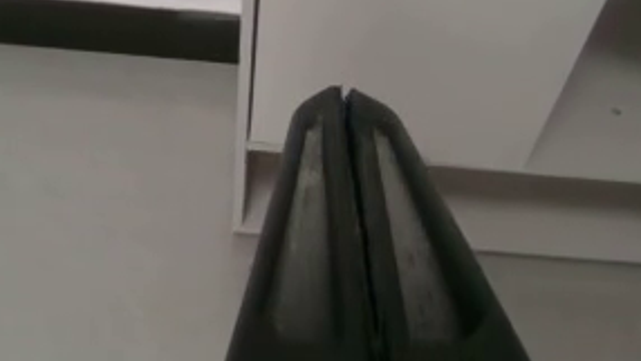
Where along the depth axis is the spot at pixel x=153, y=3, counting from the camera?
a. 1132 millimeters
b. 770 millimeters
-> b
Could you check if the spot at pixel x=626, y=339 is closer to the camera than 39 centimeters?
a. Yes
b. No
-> b
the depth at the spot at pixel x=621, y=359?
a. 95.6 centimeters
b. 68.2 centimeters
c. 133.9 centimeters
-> b
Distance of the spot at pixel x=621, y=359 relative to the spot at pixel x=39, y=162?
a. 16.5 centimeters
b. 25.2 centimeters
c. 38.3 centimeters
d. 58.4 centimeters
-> d
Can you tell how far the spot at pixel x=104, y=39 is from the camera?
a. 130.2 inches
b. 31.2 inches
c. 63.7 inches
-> b
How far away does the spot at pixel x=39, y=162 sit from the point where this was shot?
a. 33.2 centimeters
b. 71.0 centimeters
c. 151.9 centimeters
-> b
